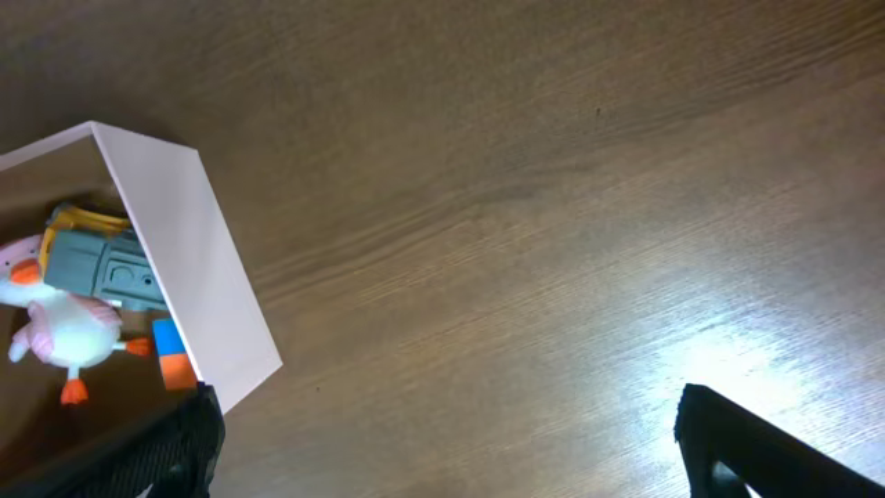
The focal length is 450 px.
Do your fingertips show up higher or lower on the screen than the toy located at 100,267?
lower
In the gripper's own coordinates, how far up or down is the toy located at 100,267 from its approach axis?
5.9 cm down
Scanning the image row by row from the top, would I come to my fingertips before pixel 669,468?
yes
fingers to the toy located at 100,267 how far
around 28.9 cm
